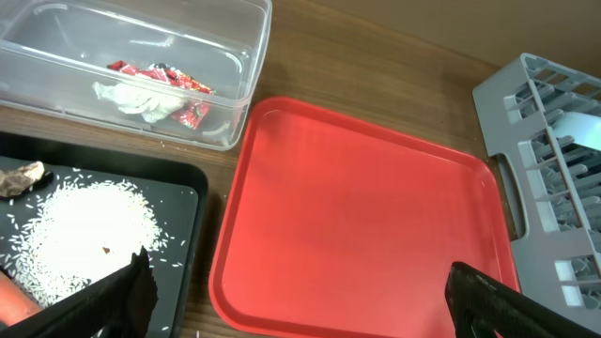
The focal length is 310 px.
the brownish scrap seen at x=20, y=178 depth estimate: 29.5 cm
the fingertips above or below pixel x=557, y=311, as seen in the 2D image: above
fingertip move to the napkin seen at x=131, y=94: 18.0 cm to the left, 0.3 cm up and 25.4 cm forward
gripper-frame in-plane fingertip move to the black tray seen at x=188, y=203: 12.8 cm to the left and 11.4 cm down
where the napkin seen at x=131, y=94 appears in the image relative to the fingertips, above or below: above
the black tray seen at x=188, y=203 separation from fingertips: 28.2 cm
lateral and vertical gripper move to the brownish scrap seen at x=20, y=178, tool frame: 27.4 cm to the left and 6.5 cm down
